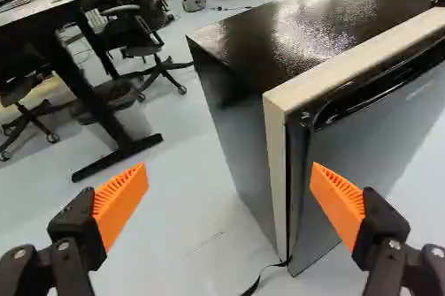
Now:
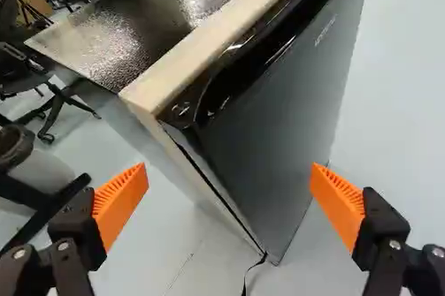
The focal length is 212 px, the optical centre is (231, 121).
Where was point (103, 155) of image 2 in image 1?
[176, 125]
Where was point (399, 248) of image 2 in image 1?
on the gripper
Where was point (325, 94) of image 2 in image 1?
[401, 139]
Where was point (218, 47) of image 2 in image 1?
[340, 80]
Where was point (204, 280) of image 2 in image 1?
[226, 258]
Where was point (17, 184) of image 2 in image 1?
[116, 123]
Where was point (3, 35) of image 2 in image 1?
[141, 10]
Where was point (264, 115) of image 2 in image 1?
[350, 136]
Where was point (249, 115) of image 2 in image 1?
[342, 132]
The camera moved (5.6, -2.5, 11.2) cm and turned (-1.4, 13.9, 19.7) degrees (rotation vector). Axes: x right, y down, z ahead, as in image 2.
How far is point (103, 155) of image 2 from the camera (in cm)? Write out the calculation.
Same point in image 1: (176, 125)
Lens distortion: small
Corrected for the turn = (176, 125) rotated by (1.4, -13.9, -19.7) degrees = (122, 149)
Parallax in x = 122 − 103 = 19 px
Pixels from centre = 122 − 231 = -109 px
Depth = (focal length × move right − pixels from centre × move ahead) / parallax = (212 × 5.6 − (-109) × 11.2) / 19 = (1187.2 − (-1220.8)) / 19 = 2408 / 19 = 126.7 cm
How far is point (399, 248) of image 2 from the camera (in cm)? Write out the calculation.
Same point in image 1: it moves with the camera, so can't triangulate
Depth by eye ≈ 10.3 cm
